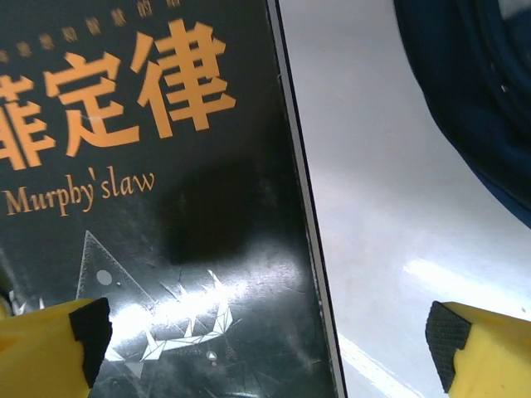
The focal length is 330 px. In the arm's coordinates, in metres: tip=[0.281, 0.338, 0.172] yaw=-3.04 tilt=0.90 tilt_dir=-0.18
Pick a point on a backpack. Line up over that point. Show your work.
Backpack: at (481, 99)
Where the gripper would land: (297, 302)
Offset right in the image ≈ 0.003 m
Offset up in the image ≈ 0.065 m
Image right, in the arm's axes = (cos(yaw), sin(yaw)) = (cos(-3.04), sin(-3.04)) = (-0.995, -0.101)
Image up, in the arm's axes = (-sin(yaw), cos(yaw)) = (0.101, -0.995)
Move = offset right × image right + offset up × image up = 0.003 × (-0.995, -0.101) + 0.065 × (0.101, -0.995) = (0.004, -0.065) m
Target = tip + move = (0.281, 0.338) + (0.004, -0.065) = (0.285, 0.273) m
Length of the move = √(0.004² + (-0.065)²) = 0.065 m
Lined up before moving (within 0.02 m)? 0.065 ≥ 0.02, so no
